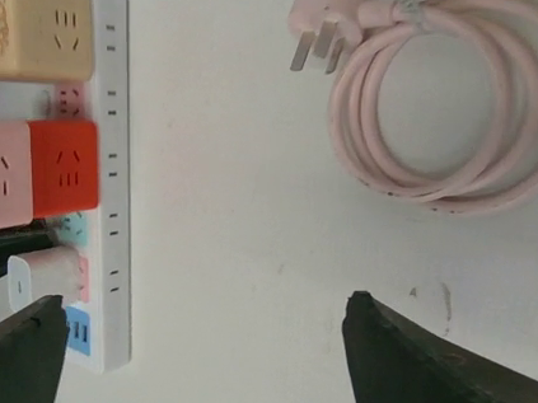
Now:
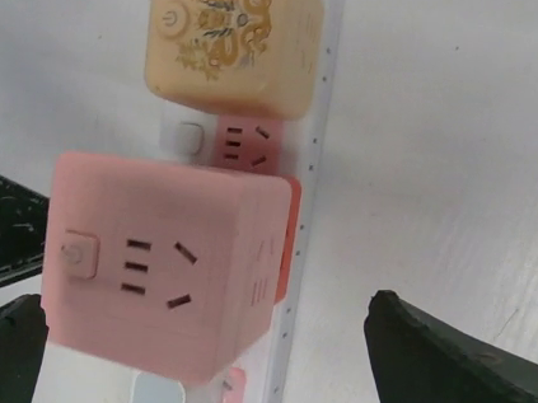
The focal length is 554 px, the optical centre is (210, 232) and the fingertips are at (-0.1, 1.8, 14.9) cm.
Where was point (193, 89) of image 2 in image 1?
out of view
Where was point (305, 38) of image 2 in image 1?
[56, 27]
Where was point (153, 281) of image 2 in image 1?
out of view
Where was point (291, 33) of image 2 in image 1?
[28, 28]
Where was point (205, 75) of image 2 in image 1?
out of view
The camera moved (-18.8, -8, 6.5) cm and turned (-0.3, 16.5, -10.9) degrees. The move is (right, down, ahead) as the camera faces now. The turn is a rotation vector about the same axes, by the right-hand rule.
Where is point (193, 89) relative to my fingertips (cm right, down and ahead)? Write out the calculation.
Same point in image 1: out of view, so can't triangulate
Depth ≈ 19.8 cm
Right of the camera = (x - centre x) * depth / focal length = (193 - 210) * 19.8 / 554 = -0.6 cm
Down from the camera = (y - centre y) * depth / focal length = (89 - 232) * 19.8 / 554 = -5.1 cm
From the fingertips = (right, down, depth) - fingertips = (-0.6, -5.1, 19.8) - (-0.1, 1.8, 14.9) = (-0.5, -6.9, 4.9) cm
If I closed now, would that point be between the fingertips? no
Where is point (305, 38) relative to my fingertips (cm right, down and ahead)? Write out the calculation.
Same point in image 1: (56, 27)
Lens distortion: small
Without the rotation = (56, 27) rotated by (0.3, -16.5, 10.9) degrees = (-86, -47)
Parallax in x = -86 - 305 = -391 px
Pixels from centre = -86 - 210 = -296 px
Depth = (focal length * move right - pixels from centre * move ahead) / parallax = (554 * (-18.8) - (-296) * 6.5) / (-391) = (-10415.2 - (-1924)) / (-391) = -8491.2 / (-391) = 21.7 cm
Right of the camera = (x - centre x) * depth / focal length = (305 - 210) * 21.7 / 554 = 3.7 cm
Down from the camera = (y - centre y) * depth / focal length = (38 - 232) * 21.7 / 554 = -7.6 cm
From the fingertips = (right, down, depth) - fingertips = (3.7, -7.6, 21.7) - (-0.1, 1.8, 14.9) = (3.8, -9.4, 6.8) cm
If I closed now, would that point be between the fingertips? no
